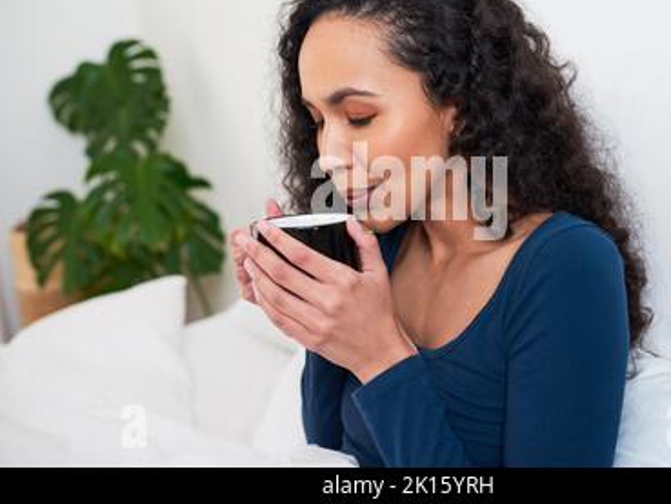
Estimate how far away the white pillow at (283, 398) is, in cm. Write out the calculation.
Edges: (296, 352), (299, 449)
True size ≈ 14.2 cm
Size in pixels = √((299 - 296)² + (449 - 352)²) = 97 px
Focal length ≈ 820 px
Distance from the camera = focal length × true size / size in pixels = 820 × 14.2 / 97 = 120.0 cm
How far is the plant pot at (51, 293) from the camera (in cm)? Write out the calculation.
Edges: (15, 226), (56, 311)
True size ≈ 26.4 cm
Size in pixels = √((56 - 15)² + (311 - 226)²) = 94 px
Distance from the camera = focal length × true size / size in pixels = 820 × 26.4 / 94 = 230.3 cm
